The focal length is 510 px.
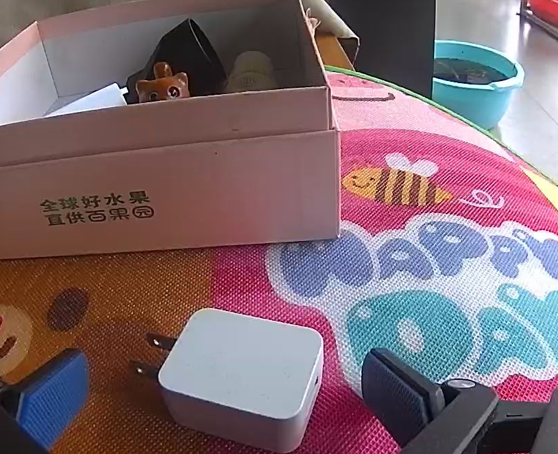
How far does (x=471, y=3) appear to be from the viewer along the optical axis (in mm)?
2420

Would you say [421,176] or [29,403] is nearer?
[29,403]

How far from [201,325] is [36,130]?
0.325 feet

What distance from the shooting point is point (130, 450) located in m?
0.14

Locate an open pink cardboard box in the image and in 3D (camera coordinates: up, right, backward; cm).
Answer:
(120, 198), at (1.2, -6.3, -19.8)

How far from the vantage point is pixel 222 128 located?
0.597ft

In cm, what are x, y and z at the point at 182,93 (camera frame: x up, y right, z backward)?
(7.5, -5.3, -27.5)

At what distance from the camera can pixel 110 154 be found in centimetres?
18.5

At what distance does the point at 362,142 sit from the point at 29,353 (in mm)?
196

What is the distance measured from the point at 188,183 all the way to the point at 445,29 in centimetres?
217.8

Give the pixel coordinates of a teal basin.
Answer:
(477, 81)

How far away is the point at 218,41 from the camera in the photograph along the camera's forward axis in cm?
33.9

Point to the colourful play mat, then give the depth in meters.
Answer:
[456,294], 0.187 meters

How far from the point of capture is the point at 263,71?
304 millimetres

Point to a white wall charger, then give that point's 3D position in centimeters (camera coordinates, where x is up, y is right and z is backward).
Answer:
(240,380), at (-4.3, -1.0, -14.0)

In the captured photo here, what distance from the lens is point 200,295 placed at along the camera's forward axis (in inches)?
7.71

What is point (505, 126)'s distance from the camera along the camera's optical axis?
1392 millimetres

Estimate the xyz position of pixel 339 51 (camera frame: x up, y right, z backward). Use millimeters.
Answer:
(157, 57, -442)

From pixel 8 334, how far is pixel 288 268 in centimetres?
11.7

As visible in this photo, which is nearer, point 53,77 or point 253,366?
point 253,366

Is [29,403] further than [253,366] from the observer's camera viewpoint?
No
